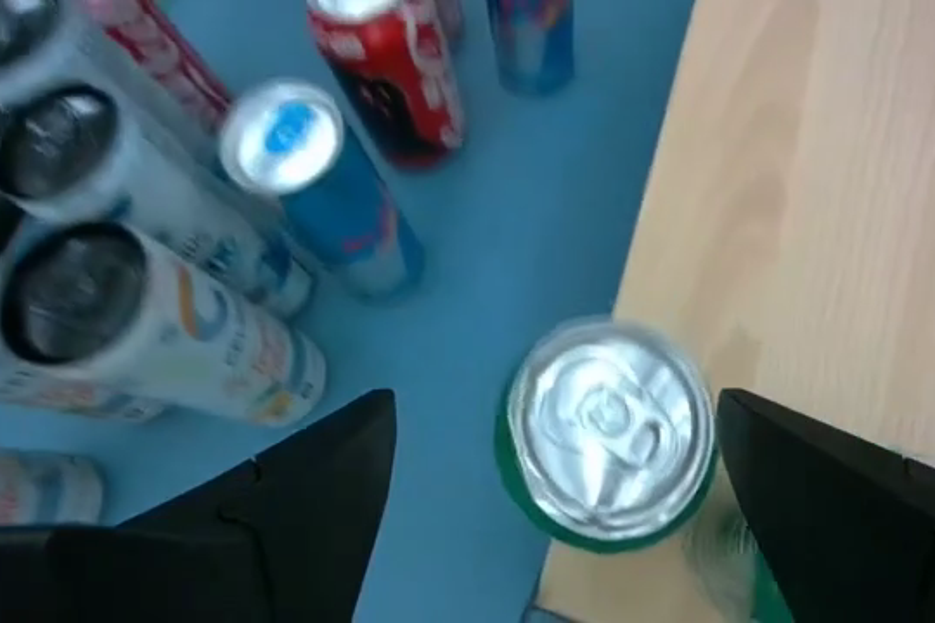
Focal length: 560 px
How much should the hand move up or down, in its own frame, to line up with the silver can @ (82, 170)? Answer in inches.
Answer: Shift 1.4 inches up.
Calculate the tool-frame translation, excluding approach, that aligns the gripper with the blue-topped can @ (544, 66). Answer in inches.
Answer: Go 0.6 inches right and 3.2 inches up.
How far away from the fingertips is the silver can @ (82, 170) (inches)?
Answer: My estimate: 7.9 inches.
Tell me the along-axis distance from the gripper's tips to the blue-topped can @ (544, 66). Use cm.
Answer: Around 29.5 centimetres forward.
